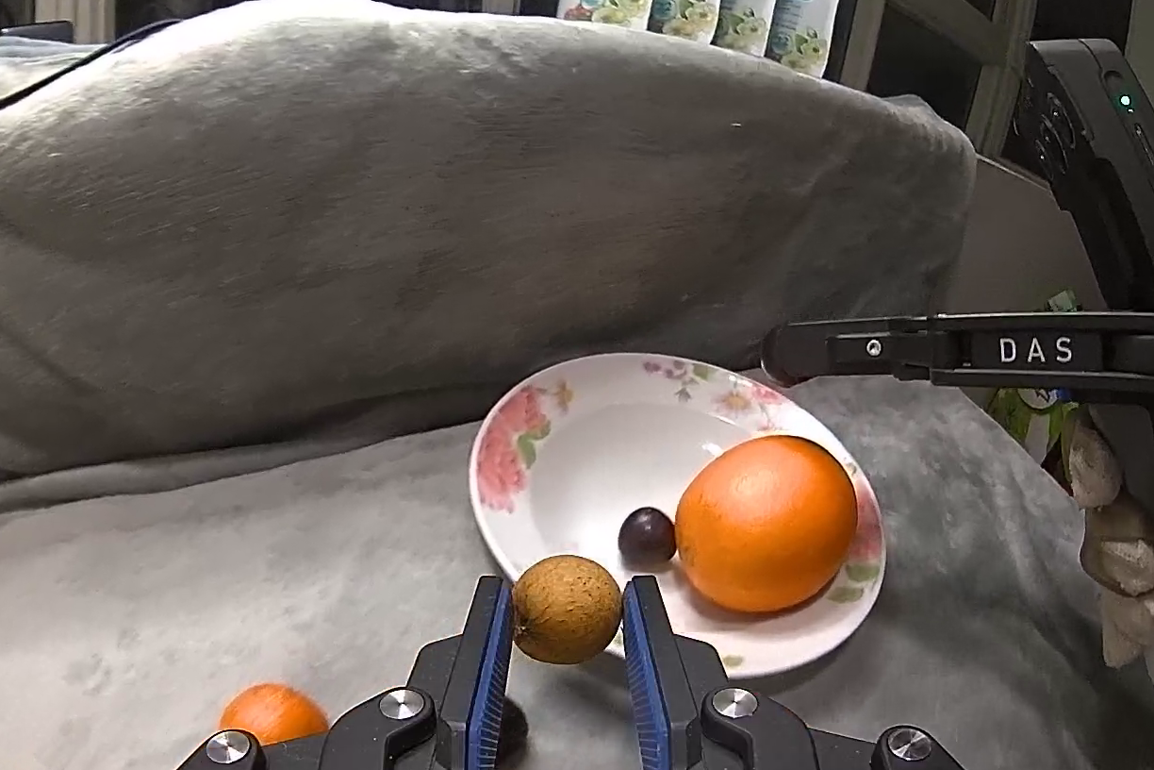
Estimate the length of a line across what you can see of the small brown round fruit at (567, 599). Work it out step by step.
Real size ~ 2.4 cm
Endpoints: (567, 555), (567, 663)
Size in pixels = 663 - 555 = 108 px
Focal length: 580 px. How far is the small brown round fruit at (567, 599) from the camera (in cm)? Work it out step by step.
Distance from the camera = focal length * real size / size in pixels = 580 * 2.4 / 108 = 12.9 cm
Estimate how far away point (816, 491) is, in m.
0.189
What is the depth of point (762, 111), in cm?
24.9
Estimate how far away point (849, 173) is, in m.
0.296
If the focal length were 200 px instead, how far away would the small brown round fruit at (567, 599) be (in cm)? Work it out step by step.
Distance from the camera = focal length * real size / size in pixels = 200 * 2.4 / 108 = 4.4 cm
